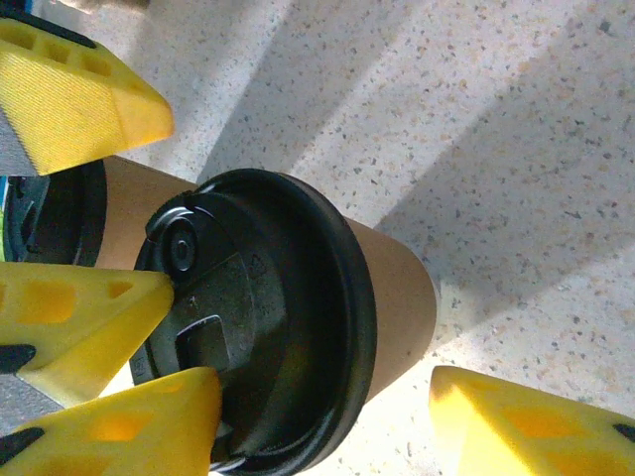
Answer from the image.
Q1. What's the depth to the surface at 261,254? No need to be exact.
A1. 9 cm from the camera.

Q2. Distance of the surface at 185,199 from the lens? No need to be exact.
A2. Roughly 11 cm.

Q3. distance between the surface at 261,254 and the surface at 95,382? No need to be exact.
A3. Close to 5 cm.

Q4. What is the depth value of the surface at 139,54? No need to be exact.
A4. It's roughly 35 cm from the lens.

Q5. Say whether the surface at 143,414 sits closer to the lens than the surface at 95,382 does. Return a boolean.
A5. True

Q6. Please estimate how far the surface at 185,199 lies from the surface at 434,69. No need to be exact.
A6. Estimated: 13 cm.

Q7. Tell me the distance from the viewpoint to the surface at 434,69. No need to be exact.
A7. 18 cm, roughly.

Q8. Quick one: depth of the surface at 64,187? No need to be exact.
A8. 18 cm or so.

